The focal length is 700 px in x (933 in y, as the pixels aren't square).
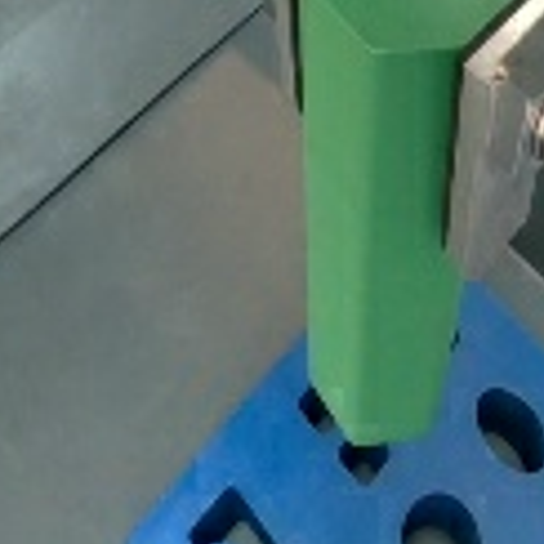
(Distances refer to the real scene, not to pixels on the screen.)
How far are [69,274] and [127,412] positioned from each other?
0.314ft

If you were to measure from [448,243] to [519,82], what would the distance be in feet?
0.119

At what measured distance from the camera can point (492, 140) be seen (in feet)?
0.355

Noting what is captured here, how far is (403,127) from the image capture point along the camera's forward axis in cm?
11.8

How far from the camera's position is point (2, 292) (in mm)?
513

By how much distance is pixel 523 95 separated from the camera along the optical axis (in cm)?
10.2

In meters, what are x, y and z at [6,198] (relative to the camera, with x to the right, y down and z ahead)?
(-0.187, -0.039, 0.526)

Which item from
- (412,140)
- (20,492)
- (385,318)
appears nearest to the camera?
(412,140)

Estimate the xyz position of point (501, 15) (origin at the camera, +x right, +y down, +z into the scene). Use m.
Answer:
(0.038, -0.032, 0.113)

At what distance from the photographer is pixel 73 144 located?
54.4 cm

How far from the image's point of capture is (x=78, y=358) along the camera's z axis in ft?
1.596

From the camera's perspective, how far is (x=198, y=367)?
0.475 m

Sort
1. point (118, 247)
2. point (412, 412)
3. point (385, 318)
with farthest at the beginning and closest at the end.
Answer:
1. point (118, 247)
2. point (412, 412)
3. point (385, 318)

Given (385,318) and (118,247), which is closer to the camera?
(385,318)

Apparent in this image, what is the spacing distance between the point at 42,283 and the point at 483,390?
31.1cm

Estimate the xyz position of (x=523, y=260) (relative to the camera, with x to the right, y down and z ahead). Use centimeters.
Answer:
(18.2, -0.6, 48.5)

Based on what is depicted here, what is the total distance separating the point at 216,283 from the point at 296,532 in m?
0.169

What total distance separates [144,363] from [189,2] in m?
0.231

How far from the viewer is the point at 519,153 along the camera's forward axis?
111mm

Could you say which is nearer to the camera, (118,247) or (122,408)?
(122,408)

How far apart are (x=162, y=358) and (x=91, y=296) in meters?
0.066

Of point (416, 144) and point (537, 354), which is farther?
point (537, 354)

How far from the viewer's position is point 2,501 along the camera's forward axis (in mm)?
452
